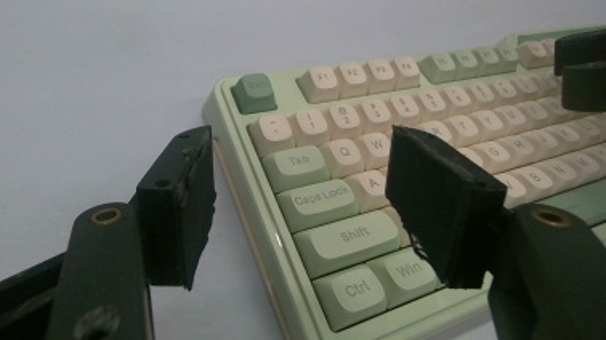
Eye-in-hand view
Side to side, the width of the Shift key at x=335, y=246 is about 1.6 centimetres.
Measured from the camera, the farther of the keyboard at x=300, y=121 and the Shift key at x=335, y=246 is the keyboard.
